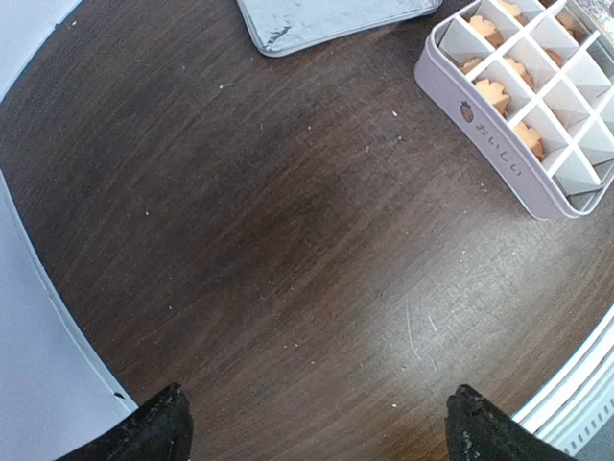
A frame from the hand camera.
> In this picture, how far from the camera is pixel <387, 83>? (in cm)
~24.7 cm
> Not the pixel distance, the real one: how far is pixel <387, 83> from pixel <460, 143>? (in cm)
~8.0 cm
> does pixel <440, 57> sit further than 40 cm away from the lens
No
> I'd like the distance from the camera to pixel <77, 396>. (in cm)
~23.7 cm
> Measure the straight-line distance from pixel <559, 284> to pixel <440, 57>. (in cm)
~22.3 cm
